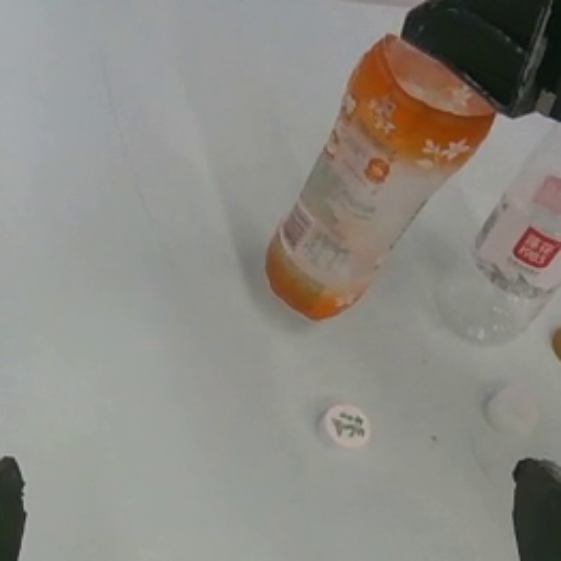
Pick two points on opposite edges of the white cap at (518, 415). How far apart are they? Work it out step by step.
Actual size ≈ 3.3 cm
Edges: (495, 392), (532, 429)
Apparent size = √((532 - 495)² + (429 - 392)²) = 52 px
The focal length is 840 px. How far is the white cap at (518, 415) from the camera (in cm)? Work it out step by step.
Depth = focal length × actual size / apparent size = 840 × 3.3 / 52 = 53.3 cm
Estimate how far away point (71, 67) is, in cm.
61.0
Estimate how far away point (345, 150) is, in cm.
41.1
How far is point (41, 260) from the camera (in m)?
0.505
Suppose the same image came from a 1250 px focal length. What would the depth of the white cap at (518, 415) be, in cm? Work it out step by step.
Depth = focal length × actual size / apparent size = 1250 × 3.3 / 52 = 79.3 cm
